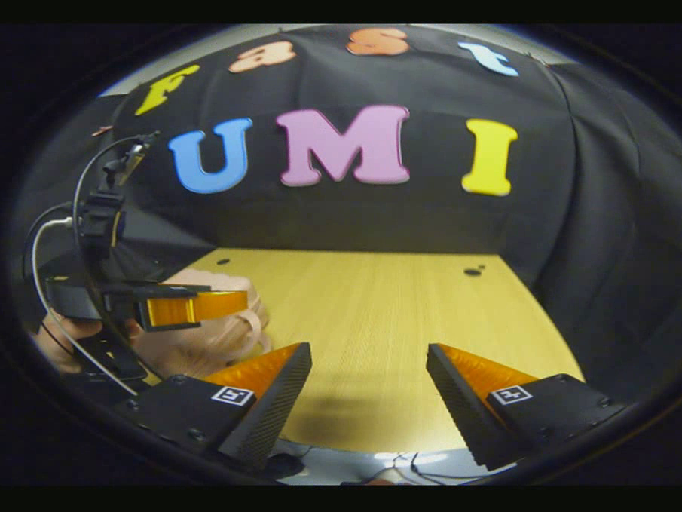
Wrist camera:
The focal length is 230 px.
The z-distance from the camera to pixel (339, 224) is 711 millimeters.
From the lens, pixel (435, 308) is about 441 millimeters away.
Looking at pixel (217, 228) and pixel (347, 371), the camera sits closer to pixel (347, 371).
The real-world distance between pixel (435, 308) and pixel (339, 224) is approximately 412 millimeters.
